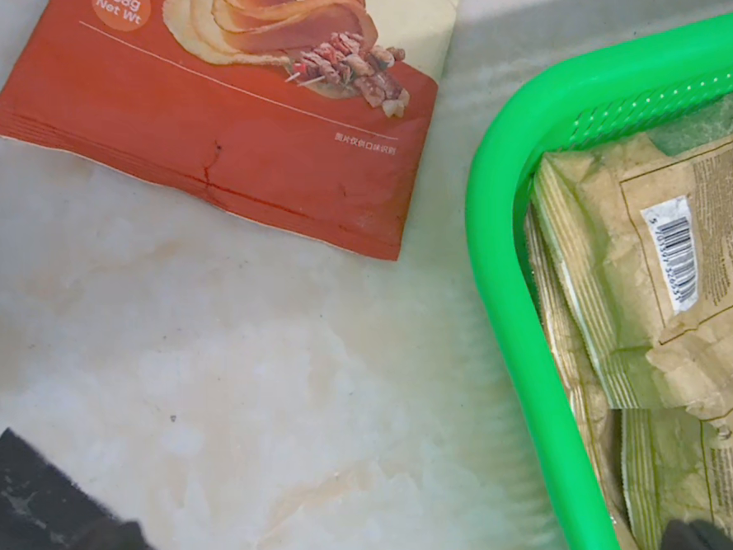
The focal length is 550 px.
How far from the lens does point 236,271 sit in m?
0.269

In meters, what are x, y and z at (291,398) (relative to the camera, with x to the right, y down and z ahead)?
(-0.034, 0.053, 0.264)

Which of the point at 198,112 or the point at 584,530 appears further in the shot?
the point at 198,112

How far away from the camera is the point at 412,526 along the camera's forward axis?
26.3cm

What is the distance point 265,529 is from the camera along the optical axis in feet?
0.838

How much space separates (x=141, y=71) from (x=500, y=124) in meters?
0.171

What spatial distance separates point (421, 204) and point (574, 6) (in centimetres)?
15.1

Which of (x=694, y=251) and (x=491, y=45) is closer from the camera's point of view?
(x=694, y=251)

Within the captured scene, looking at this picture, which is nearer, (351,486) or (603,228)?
(603,228)

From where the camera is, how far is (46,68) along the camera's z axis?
9.80 inches

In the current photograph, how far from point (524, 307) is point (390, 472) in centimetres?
11.6

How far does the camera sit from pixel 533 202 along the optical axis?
235 millimetres

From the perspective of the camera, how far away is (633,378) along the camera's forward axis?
0.766ft

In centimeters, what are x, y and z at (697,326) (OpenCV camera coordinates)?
(13.8, 2.0, 22.9)

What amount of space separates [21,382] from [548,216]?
23.8 cm

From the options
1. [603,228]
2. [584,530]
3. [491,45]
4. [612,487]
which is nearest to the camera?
[584,530]

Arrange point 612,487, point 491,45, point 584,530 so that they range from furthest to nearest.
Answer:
point 491,45 → point 612,487 → point 584,530

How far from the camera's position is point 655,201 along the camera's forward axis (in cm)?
22.5

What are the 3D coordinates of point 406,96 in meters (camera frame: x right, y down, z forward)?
(0.021, -0.087, 0.281)

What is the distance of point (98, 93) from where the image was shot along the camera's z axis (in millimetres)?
252

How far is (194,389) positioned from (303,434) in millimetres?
53

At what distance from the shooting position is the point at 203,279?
0.873ft

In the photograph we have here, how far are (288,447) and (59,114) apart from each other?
0.574 ft
